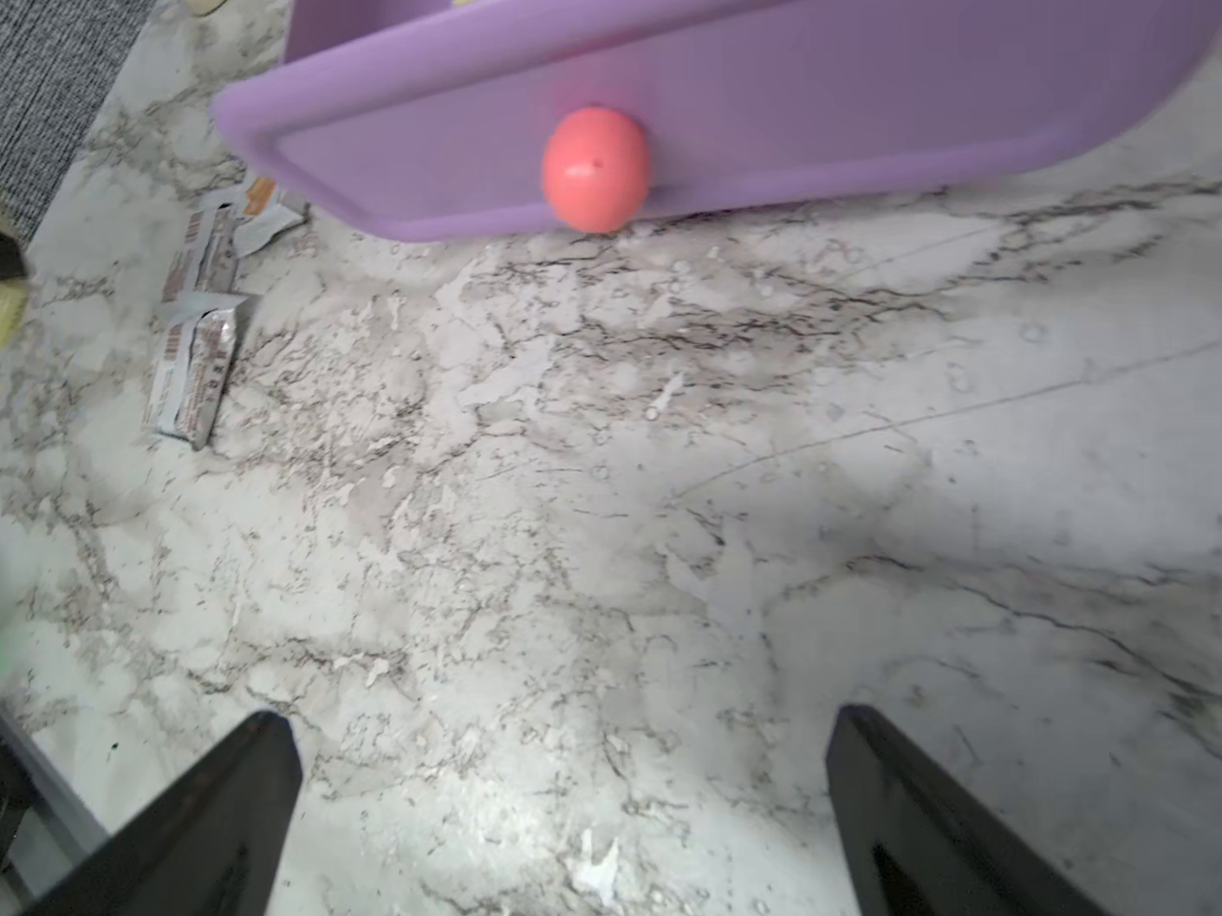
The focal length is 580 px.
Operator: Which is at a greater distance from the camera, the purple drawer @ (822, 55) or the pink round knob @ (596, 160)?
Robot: the pink round knob
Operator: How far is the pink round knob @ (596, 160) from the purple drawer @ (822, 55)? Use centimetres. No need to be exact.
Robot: 4 cm
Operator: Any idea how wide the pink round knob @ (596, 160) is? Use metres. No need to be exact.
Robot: 0.02 m
